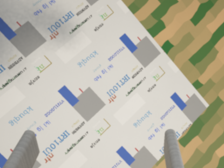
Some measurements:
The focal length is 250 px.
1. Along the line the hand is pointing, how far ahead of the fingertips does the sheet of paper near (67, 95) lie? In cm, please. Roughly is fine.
10
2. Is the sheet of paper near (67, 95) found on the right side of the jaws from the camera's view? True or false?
false
